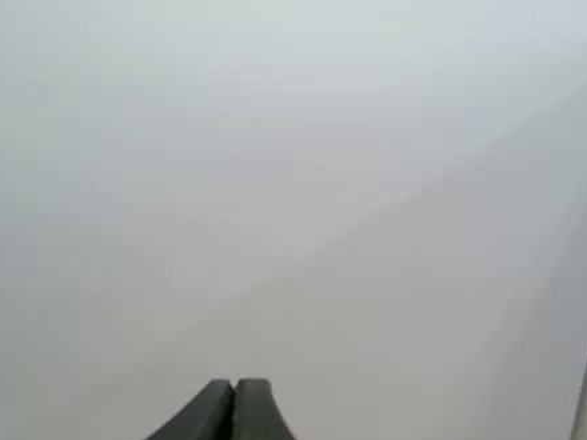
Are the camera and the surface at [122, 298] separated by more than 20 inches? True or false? False.
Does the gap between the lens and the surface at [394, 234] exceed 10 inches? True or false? True.
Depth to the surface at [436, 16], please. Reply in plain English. The picture puts the surface at [436, 16] at a depth of 16.0 inches.
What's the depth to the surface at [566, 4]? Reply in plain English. From the viewpoint of this photo, the surface at [566, 4] is 17.0 inches away.
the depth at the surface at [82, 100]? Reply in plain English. Relative to the camera, the surface at [82, 100] sits at a depth of 13.9 inches.
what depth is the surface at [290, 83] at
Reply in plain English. The camera is separated from the surface at [290, 83] by 15.1 inches.
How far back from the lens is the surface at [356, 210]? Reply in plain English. From where the picture was taken, the surface at [356, 210] is about 16.0 inches away.
